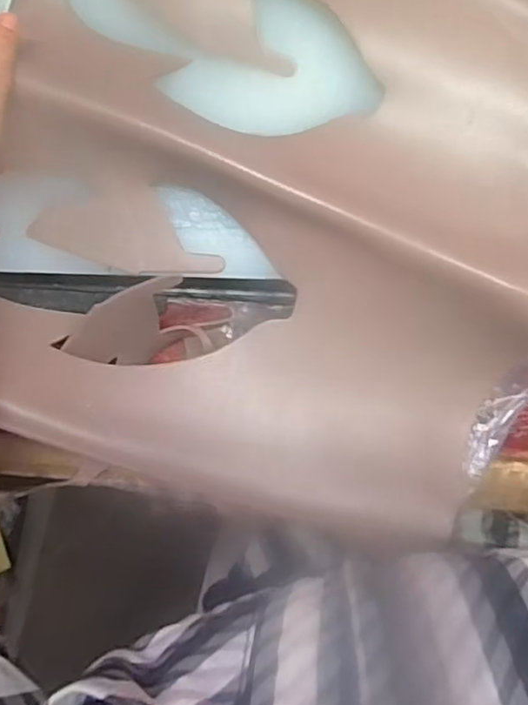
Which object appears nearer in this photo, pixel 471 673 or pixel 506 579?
pixel 471 673

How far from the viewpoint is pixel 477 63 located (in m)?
0.382

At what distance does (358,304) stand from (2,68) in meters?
0.260

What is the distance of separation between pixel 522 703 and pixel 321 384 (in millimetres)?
202

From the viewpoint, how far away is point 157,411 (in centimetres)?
39.5

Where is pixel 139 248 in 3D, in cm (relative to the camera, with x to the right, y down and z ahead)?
(-8.4, -7.4, 39.3)

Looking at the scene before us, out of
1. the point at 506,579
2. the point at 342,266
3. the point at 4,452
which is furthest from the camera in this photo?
the point at 4,452

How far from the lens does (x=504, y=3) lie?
363 millimetres

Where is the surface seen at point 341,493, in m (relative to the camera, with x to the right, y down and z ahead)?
(0.047, 0.079, 0.400)

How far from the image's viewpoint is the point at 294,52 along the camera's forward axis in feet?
1.231

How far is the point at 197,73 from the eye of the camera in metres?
0.378

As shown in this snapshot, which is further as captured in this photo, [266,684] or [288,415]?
[288,415]

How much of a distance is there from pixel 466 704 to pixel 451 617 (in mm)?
35

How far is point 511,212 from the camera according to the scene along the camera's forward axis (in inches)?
14.79

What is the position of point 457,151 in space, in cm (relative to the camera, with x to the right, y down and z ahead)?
(12.6, -13.4, 37.3)

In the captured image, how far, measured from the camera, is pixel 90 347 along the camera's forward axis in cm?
40.4

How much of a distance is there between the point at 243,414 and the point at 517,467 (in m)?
0.200

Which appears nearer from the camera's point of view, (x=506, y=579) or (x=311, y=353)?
(x=506, y=579)

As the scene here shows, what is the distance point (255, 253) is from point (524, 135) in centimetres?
19.8

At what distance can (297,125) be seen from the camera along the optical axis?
38.0 cm

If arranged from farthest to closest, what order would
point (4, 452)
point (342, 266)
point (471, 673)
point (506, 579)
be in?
point (4, 452) → point (342, 266) → point (506, 579) → point (471, 673)

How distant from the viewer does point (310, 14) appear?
0.366 meters

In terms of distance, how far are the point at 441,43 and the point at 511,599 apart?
1.073 ft
